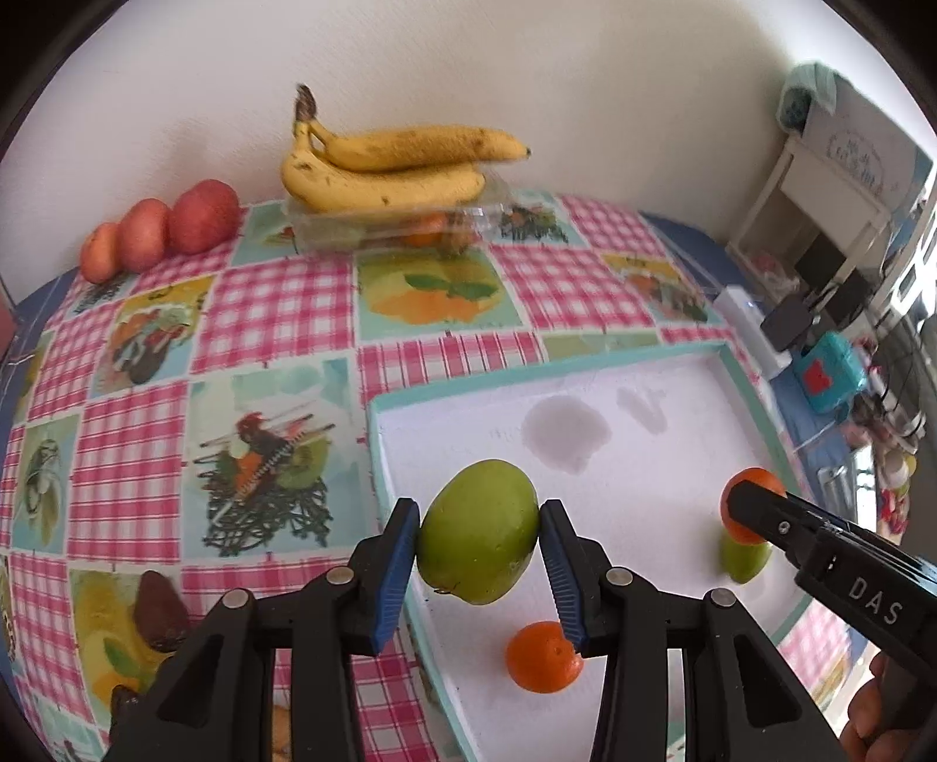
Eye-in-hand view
Jaw opening for the green mango near (478, 530)? Measure in centimeters. Format: JSON Answer: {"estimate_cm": 3.6}
Depth to the white tray near (645, 375), please. Measure in centimeters. Format: JSON Answer: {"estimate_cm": 25.3}
How far is the small green fruit near (745, 557) from me, looking through this camera? Measure in centimeters. Format: JSON Answer: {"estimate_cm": 16.6}
Please determine how far apart the green mango near (478, 530) and the small green fruit near (745, 557) are. Measure in centimeters. Format: JSON Answer: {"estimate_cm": 19.3}
